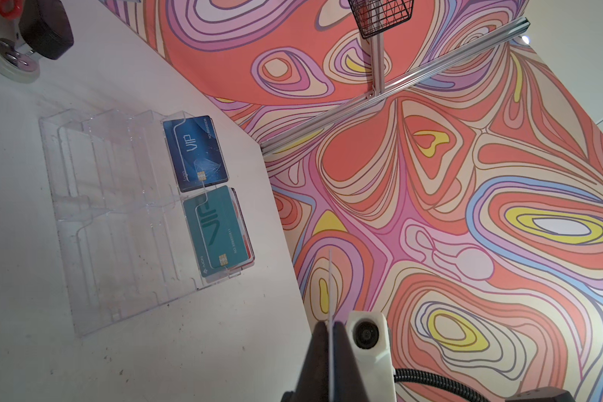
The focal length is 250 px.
The width of the teal credit card @ (211, 214) is 2.2 inches.
The camera is separated from the blue credit card @ (194, 147) by 12.4 inches.
The z-distance from the camera to the teal credit card @ (211, 214) is 11.5 inches.
The estimated length of the teal credit card @ (211, 214) is 3.4 inches.
Judging from the image, the blue credit card @ (194, 147) is about 3.5 inches long.
A straight line from the teal credit card @ (211, 214) to the blue credit card @ (194, 147) would be 3.4 inches long.
